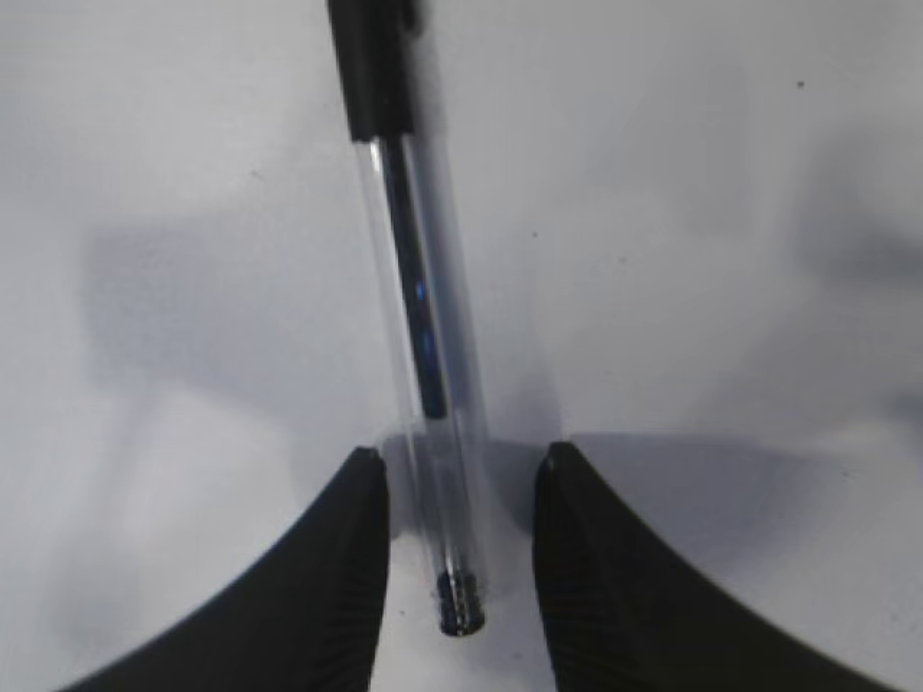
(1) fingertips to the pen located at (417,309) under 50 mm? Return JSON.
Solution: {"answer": true}
